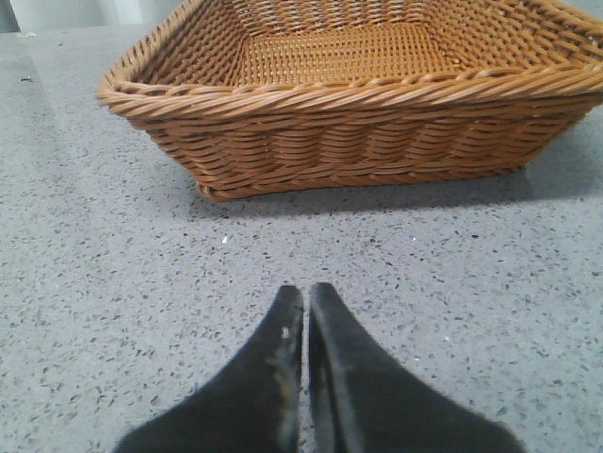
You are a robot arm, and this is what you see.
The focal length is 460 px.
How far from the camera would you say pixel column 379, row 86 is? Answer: 18.3 cm.
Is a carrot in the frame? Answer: No.
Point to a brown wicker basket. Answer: column 358, row 132
